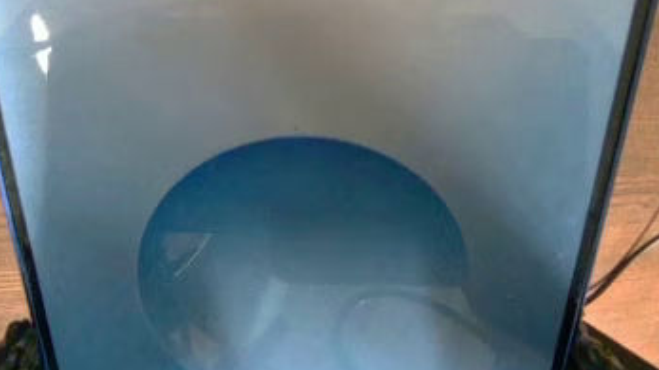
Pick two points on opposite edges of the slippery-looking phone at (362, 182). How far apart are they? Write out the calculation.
True span ≈ 7.3 cm
Edges: (2, 182), (608, 182)
Span in pixels = 608 - 2 = 606 px
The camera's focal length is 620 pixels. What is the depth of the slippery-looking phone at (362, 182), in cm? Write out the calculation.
Depth = focal length * true span / span in pixels = 620 * 7.3 / 606 = 7.5 cm
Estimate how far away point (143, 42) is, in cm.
6.8
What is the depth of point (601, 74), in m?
0.07
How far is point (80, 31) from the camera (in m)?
0.07
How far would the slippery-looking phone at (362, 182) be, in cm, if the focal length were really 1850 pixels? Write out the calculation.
Depth = focal length * true span / span in pixels = 1850 * 7.3 / 606 = 22.3 cm
